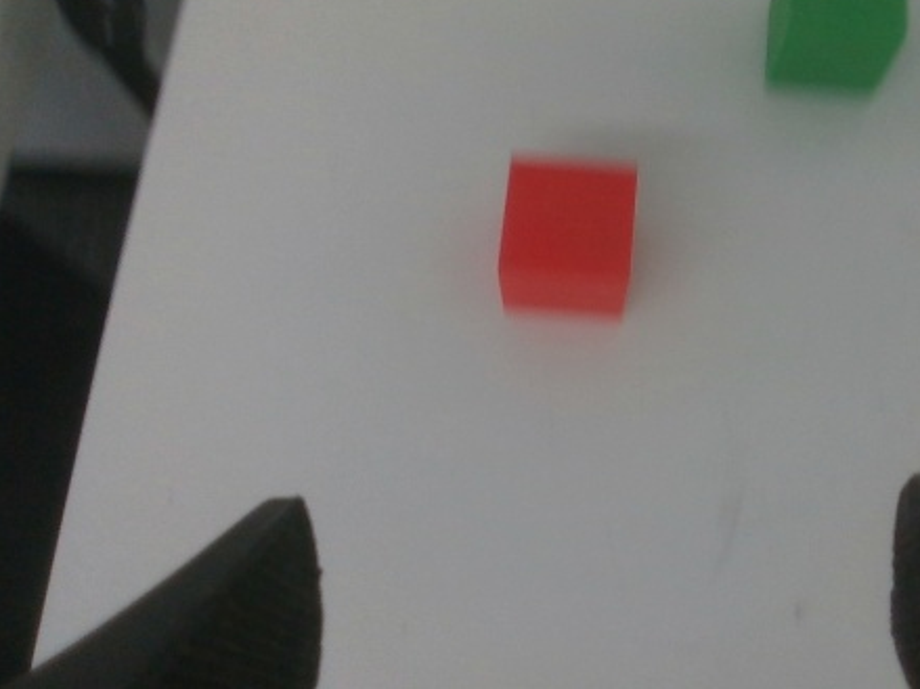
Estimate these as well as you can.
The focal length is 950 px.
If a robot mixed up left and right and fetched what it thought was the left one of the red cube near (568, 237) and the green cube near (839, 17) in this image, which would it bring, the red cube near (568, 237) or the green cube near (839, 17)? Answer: The green cube.
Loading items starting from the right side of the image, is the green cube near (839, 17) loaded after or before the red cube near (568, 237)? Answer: Before.
